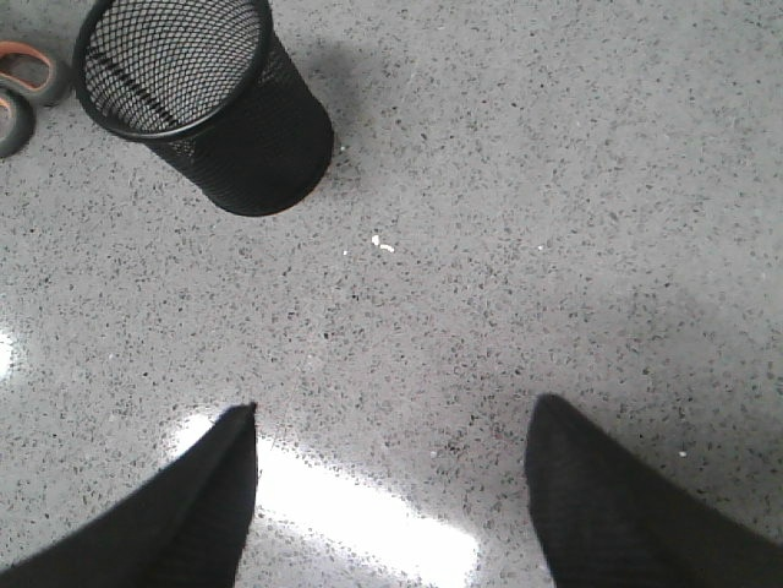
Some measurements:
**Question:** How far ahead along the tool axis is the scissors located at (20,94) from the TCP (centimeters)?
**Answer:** 31.0cm.

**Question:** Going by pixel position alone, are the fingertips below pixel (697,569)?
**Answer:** No.

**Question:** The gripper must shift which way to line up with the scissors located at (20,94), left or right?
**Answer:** That's left.

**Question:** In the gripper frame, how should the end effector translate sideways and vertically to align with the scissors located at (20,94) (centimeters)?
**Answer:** Go 23.7cm to the left and 4.7cm up.

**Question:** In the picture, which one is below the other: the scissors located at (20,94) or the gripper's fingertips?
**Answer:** The gripper's fingertips appear below the scissors located at (20,94) in the picture.

